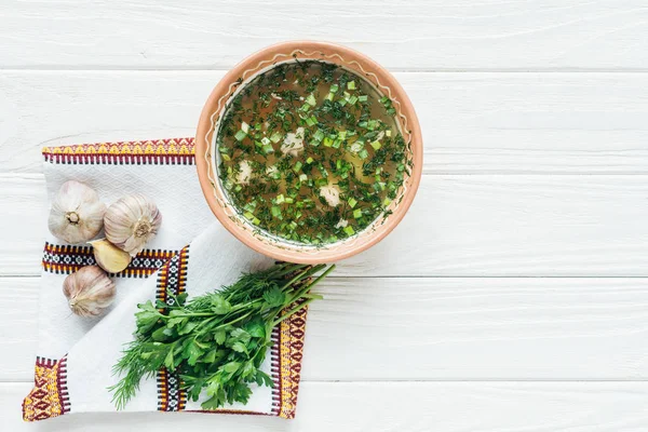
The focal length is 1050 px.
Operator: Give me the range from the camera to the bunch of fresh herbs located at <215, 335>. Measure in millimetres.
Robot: Somewhere near 913 millimetres.
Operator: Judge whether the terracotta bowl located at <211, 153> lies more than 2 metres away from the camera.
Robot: No
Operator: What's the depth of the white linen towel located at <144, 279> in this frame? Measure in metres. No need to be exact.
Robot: Approximately 0.95 metres.
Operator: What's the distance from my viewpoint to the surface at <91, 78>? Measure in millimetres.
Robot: Roughly 966 millimetres.
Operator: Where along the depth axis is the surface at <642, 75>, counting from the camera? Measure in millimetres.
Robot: Roughly 986 millimetres from the viewpoint.
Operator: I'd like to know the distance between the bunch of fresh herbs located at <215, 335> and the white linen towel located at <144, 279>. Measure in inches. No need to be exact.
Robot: Roughly 4 inches in a straight line.
